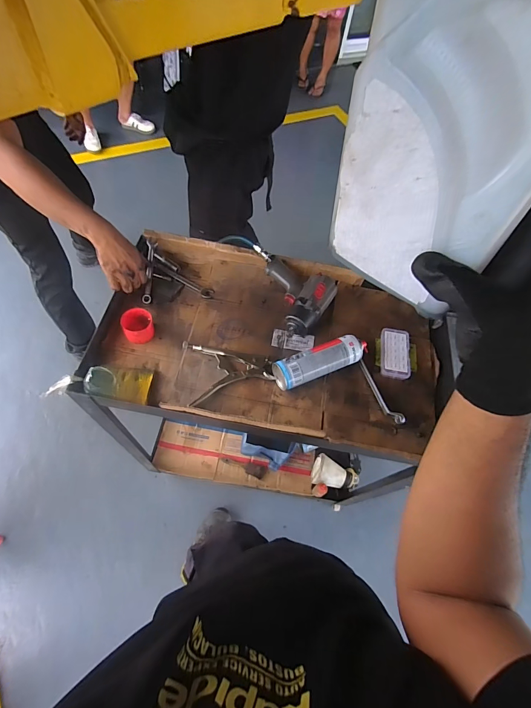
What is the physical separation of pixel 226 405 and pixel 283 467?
2.727 feet

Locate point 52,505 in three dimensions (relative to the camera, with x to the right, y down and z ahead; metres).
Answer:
(-0.855, 0.609, 1.330)

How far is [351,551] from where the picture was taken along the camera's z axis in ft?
4.230

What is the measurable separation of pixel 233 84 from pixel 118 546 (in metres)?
1.577

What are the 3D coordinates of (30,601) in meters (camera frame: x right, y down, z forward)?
(-0.855, 0.902, 1.189)

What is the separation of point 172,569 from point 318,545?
0.586m

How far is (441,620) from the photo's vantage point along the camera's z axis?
290mm

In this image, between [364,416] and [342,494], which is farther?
[342,494]

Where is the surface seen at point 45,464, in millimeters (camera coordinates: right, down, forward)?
(-925, 467, 1398)

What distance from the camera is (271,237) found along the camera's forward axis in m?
1.617

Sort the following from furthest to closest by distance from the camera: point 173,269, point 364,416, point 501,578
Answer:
point 173,269 → point 364,416 → point 501,578

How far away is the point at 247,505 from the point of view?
4.572ft

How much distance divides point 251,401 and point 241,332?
0.180 m

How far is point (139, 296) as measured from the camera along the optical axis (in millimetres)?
840

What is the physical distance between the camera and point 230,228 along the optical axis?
1.143m

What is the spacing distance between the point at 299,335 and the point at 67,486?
3.915 ft

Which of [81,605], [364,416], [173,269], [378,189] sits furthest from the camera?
[81,605]

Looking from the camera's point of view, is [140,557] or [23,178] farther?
[140,557]

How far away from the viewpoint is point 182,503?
4.530 ft

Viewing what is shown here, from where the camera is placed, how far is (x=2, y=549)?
4.092 ft

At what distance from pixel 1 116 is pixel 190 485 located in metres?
1.402

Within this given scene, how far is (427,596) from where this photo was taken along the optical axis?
0.313 m

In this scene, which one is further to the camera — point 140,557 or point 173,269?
point 140,557
